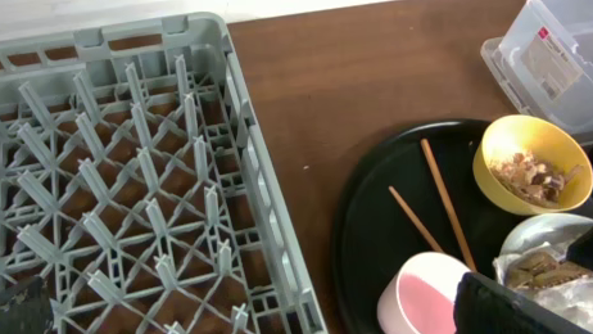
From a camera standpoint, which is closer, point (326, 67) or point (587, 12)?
point (326, 67)

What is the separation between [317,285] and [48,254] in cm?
26.6

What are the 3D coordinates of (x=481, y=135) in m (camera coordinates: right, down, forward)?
(0.230, -0.040, 0.543)

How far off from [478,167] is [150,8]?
0.454m

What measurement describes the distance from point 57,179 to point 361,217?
0.335 m

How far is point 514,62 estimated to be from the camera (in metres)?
0.595

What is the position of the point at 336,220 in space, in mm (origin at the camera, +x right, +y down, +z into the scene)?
(42, 57, 460)

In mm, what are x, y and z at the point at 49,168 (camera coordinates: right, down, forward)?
(-269, 2, 429)

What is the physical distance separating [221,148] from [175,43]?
5.42 inches

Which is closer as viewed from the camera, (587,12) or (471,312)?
(471,312)

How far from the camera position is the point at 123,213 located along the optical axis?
0.425 m

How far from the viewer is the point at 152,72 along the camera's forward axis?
50.1cm

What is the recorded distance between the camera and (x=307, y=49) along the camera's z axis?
591 mm

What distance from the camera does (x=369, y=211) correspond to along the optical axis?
0.479 meters

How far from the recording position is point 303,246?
1.478 ft

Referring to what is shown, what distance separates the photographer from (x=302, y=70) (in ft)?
1.873

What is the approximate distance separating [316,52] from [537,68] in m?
0.285

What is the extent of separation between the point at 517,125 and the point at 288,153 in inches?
10.67

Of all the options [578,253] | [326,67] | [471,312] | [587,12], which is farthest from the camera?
[587,12]

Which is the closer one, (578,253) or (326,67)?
(578,253)

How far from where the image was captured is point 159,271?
0.369 m

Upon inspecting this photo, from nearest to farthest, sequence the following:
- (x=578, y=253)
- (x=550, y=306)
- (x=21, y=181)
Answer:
(x=21, y=181)
(x=578, y=253)
(x=550, y=306)

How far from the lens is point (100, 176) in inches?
17.34
